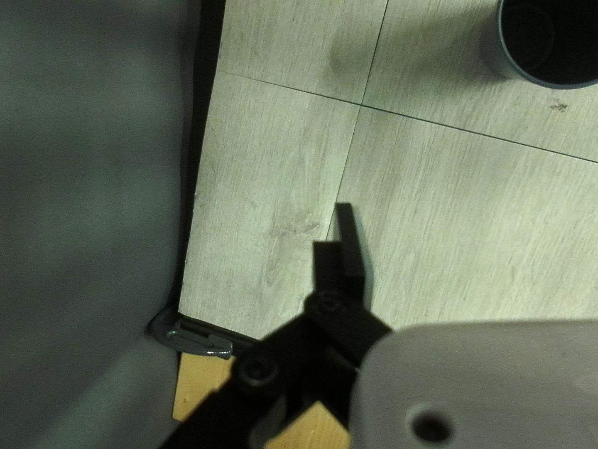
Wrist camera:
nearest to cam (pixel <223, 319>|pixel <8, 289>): pixel <8, 289>
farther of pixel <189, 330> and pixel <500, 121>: pixel <189, 330>
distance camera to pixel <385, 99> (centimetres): 43.6
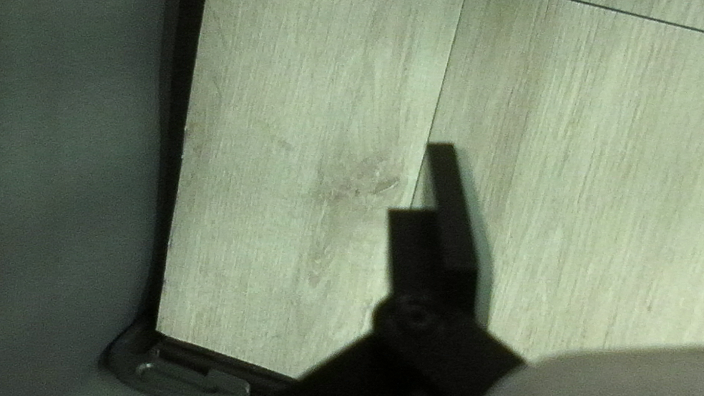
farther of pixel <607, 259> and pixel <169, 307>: pixel <169, 307>
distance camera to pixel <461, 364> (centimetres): 9.8
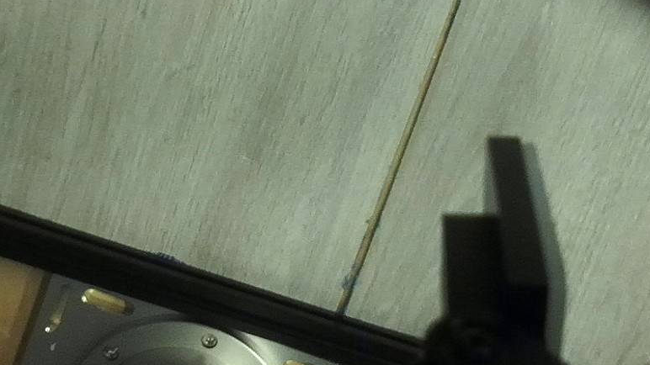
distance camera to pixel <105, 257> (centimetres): 51.3
